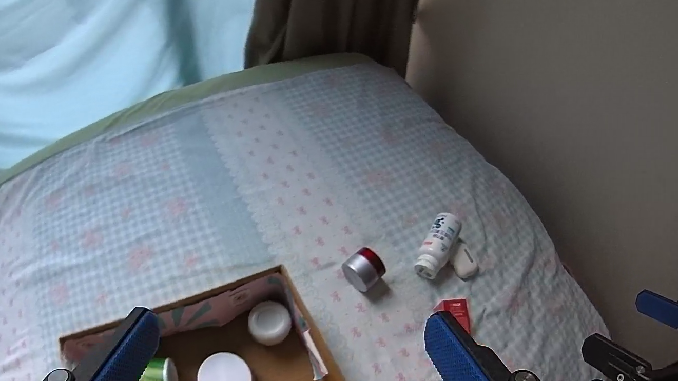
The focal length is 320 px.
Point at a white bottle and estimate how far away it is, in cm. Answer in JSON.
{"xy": [438, 245], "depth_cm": 44.5}
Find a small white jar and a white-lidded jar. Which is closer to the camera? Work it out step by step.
Small white jar: pixel (270, 322), depth ~ 38.6 cm
White-lidded jar: pixel (224, 378), depth ~ 34.8 cm
Compare the depths: 34.8 < 38.6
Answer: white-lidded jar
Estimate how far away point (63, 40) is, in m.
0.572
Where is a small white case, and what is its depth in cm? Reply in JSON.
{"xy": [465, 259], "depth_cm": 46.1}
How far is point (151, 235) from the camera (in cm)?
48.8
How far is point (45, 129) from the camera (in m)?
0.732
